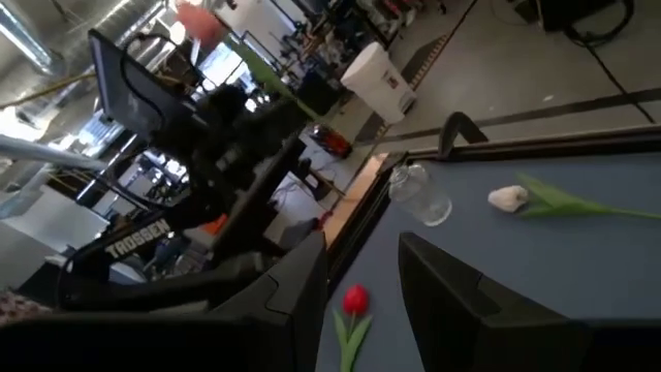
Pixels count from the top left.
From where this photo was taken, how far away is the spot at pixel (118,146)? 4.26 m
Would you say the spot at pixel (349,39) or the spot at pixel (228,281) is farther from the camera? The spot at pixel (349,39)
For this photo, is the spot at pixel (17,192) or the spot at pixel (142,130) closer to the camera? The spot at pixel (142,130)
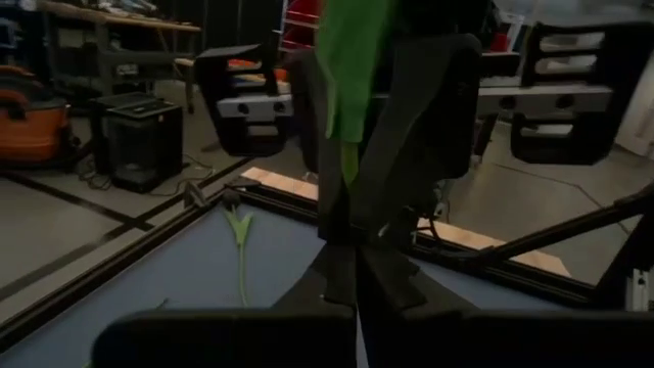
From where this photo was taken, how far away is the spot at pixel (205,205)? 0.63 m
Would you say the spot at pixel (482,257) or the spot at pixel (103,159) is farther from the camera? The spot at pixel (103,159)
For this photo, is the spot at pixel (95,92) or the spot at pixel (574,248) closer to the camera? The spot at pixel (574,248)
